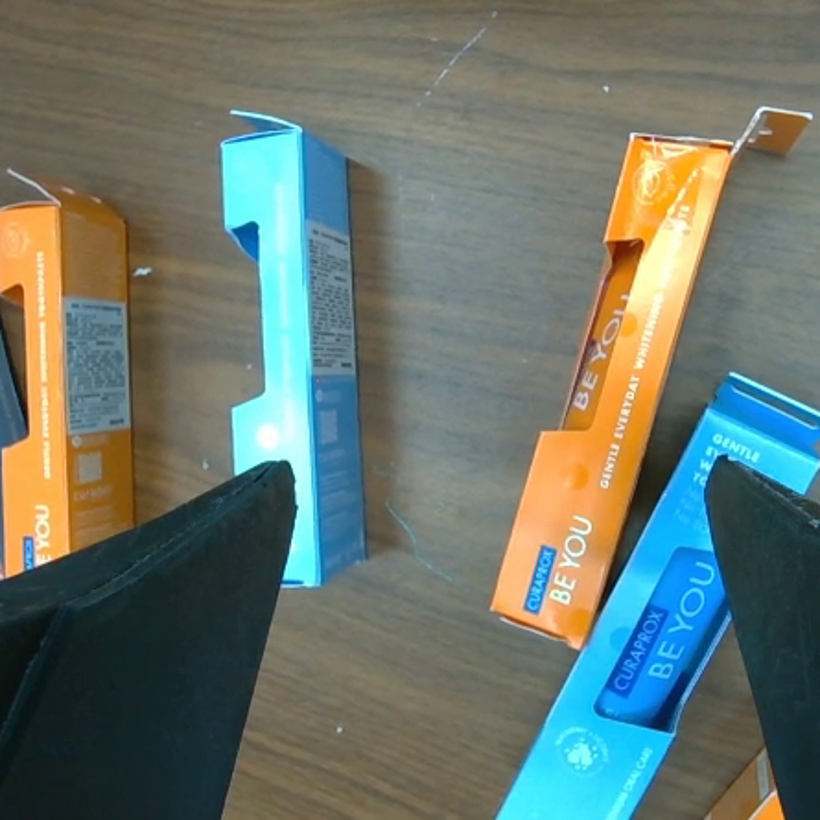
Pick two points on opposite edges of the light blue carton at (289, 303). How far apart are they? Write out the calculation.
Actual size: about 16.2 cm
Edge pixels: (281, 120), (303, 584)
Apparent size = sqrt((303 - 281)^2 + (584 - 120)^2) = 465 px
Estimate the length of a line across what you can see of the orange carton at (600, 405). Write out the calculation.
Actual size: about 15.9 cm
Edge pixels: (509, 618), (715, 141)
Apparent size = sqrt((715 - 509)^2 + (618 - 141)^2) = 520 px
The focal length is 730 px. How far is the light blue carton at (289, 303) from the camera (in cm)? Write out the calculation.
Distance from the camera = focal length * actual size / apparent size = 730 * 16.2 / 465 = 25.4 cm
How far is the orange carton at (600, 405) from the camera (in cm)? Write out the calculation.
Distance from the camera = focal length * actual size / apparent size = 730 * 15.9 / 520 = 22.3 cm
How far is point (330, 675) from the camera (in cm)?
29.1
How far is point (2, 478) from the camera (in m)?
0.286
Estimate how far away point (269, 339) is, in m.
0.251
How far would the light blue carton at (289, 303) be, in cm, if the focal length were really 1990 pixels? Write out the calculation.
Distance from the camera = focal length * actual size / apparent size = 1990 * 16.2 / 465 = 69.3 cm
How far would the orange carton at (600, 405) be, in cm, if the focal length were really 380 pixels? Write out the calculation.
Distance from the camera = focal length * actual size / apparent size = 380 * 15.9 / 520 = 11.6 cm
